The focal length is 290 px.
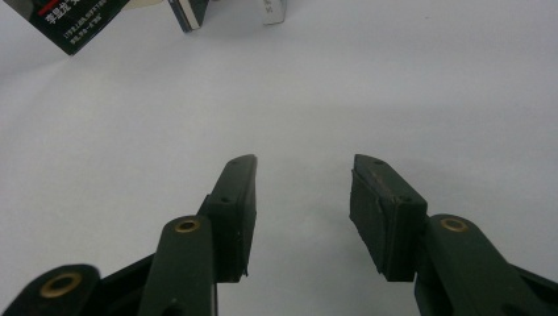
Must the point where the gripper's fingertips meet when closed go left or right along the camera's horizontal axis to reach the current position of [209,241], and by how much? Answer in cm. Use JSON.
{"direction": "left", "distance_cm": 2.4}

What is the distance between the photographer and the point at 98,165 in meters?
0.192

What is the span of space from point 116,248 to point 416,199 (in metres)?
0.152

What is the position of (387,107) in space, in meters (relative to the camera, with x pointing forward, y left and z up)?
(0.153, -0.058, 0.028)

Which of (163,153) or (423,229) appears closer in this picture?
(423,229)

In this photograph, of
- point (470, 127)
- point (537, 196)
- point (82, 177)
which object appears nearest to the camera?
point (537, 196)

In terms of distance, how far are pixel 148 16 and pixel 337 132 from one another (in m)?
0.249

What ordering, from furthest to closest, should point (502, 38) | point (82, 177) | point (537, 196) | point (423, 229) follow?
1. point (82, 177)
2. point (502, 38)
3. point (537, 196)
4. point (423, 229)

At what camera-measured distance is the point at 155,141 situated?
0.617 feet

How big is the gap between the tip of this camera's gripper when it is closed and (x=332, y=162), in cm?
3.7

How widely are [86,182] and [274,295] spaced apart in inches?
5.79

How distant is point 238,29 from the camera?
0.230 metres

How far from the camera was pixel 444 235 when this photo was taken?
2.53 inches

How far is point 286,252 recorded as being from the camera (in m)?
0.128

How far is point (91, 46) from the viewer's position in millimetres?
286

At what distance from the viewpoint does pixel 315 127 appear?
159 mm

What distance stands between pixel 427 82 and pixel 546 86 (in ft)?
0.168

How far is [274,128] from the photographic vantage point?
0.167 meters

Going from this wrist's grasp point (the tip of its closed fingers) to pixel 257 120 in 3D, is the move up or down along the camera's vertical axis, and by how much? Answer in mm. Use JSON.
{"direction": "up", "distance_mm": 30}

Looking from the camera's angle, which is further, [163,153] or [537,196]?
[163,153]

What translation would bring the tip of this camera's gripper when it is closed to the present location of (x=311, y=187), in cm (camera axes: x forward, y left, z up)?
(2.9, -0.7, -0.8)

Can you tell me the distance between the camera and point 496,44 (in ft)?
0.509

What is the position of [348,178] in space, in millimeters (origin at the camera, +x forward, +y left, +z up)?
(138, -34, -10)

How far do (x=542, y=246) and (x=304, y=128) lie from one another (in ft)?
0.365

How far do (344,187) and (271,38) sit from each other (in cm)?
13.2

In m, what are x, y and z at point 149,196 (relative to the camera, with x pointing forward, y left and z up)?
(0.165, 0.075, -0.022)

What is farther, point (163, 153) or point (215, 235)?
point (163, 153)
